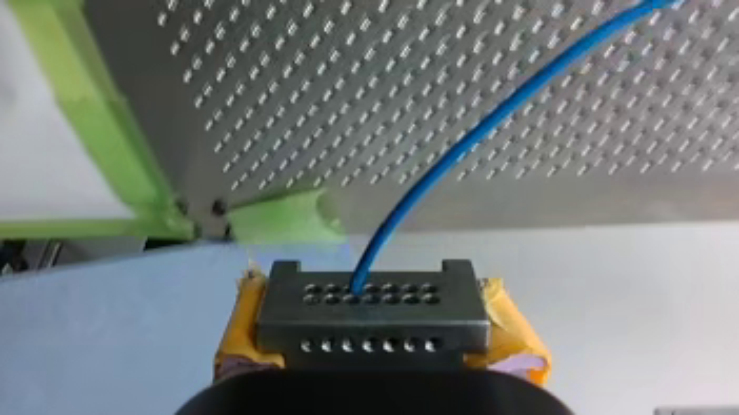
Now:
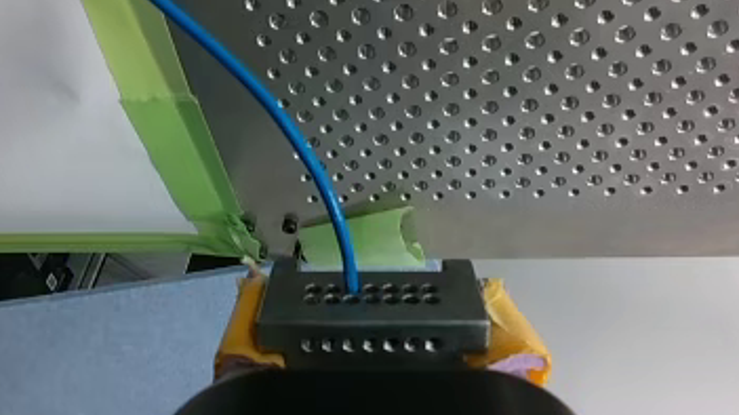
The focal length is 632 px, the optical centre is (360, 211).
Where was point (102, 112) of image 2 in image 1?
[38, 111]
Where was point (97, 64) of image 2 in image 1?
[31, 69]
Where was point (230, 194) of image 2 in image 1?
[162, 182]
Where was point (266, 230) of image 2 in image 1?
[197, 213]
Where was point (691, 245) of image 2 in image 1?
[572, 214]
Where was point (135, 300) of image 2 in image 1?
[81, 281]
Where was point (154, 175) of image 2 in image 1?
[91, 167]
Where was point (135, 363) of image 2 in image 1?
[85, 340]
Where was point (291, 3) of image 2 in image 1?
[201, 14]
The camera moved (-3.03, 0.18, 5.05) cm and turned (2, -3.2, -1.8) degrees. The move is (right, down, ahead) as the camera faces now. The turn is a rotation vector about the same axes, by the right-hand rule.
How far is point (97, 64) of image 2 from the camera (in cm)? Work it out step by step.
In image 1: (31, 69)
Lens distortion: small
With the camera's turn undone = (31, 69) rotated by (-2, 3.2, 1.8) degrees = (81, 86)
Parallax in y = 86 − 64 = 22 px
Pixels from centre = 86 − 211 = -125 px
Depth = (focal length × move down − pixels from centre × move ahead) ÷ parallax = (632 × 0.18 − (-125) × 5.05) ÷ 22 = (113.76 − (-631.25)) ÷ 22 = 745.01 ÷ 22 = 33.9 cm
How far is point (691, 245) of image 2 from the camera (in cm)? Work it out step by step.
In image 1: (572, 214)
Lens distortion: small
With the camera's turn undone = (572, 214) rotated by (-2, 3.2, 1.8) degrees = (612, 244)
Parallax in x = 612 − 691 = -79 px
Pixels from centre = 612 − 360 = 252 px
Depth = (focal length × move right − pixels from centre × move ahead) ÷ parallax = (632 × (-3.03) − 252 × 5.05) ÷ (-79) = (-1914.96 − 1272.6) ÷ (-79) = -3187.56 ÷ (-79) = 40.3 cm
